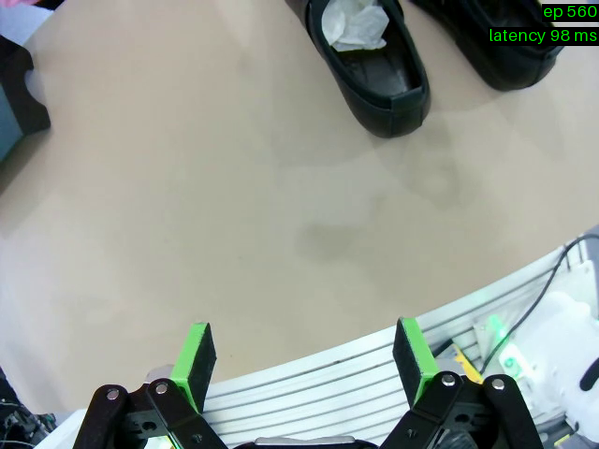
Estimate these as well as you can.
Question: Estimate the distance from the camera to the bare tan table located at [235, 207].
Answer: Roughly 0.350 m.

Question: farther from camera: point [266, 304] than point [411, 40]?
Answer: yes

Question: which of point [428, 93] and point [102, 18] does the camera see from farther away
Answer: Point [102, 18], I'd say.

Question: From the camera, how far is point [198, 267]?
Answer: 0.368 m or so.

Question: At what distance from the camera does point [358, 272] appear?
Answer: 0.343 m, roughly.

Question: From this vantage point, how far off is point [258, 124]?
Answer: I'd say 0.331 m.

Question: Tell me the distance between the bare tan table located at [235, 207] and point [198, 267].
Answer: Around 0.083 m.

